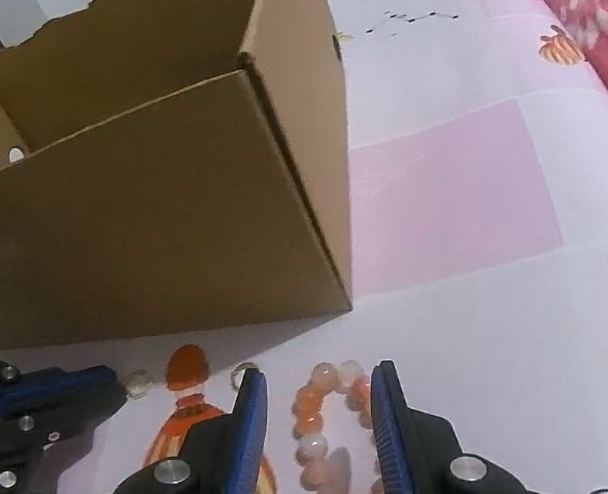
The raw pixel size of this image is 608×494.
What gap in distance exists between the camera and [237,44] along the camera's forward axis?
1.045ft

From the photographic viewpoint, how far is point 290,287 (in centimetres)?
17.7

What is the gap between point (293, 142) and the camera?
0.135 meters

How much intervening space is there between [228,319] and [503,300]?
0.363ft

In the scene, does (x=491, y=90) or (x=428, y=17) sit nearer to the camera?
(x=491, y=90)

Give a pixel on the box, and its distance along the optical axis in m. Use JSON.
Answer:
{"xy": [135, 219], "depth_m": 0.147}

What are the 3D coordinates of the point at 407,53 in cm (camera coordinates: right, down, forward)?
(6.9, -13.1, 29.7)

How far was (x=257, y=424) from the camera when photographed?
0.334 ft

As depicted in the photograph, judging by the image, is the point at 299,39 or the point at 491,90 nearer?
the point at 299,39

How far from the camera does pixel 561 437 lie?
0.118 metres

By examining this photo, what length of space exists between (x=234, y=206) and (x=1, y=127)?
33.8 centimetres

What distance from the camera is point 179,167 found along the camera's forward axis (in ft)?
0.426

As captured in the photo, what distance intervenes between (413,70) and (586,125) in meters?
0.122

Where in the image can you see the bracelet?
(340, 447)

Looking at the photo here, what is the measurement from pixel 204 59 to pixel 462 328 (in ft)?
0.887

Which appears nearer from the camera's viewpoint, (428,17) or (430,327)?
(430,327)

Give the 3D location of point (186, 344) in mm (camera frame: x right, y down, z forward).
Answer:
(-53, 43, 206)

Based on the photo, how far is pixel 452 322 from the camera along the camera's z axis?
16.5 cm

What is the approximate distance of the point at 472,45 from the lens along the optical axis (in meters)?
0.269
